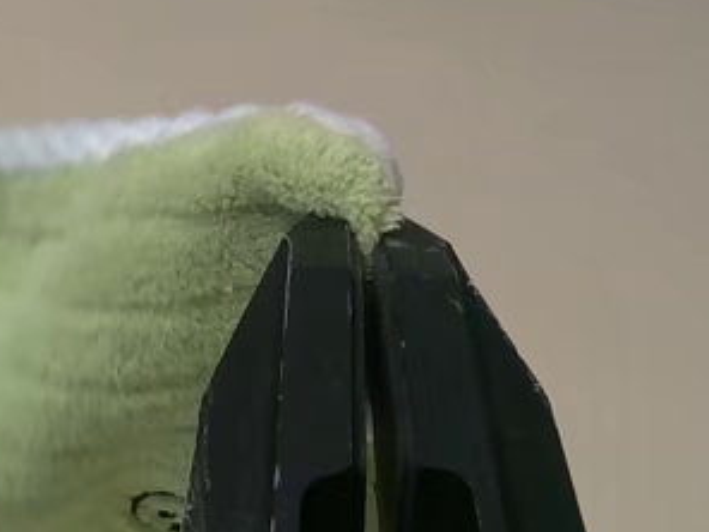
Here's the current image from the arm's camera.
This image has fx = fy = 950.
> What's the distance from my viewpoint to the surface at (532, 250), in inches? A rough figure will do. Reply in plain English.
The distance from the camera to the surface at (532, 250) is 19 inches.
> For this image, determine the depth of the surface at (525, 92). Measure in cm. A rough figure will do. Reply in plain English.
The distance between the lens and the surface at (525, 92) is 65 centimetres.
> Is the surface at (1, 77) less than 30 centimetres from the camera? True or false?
False.
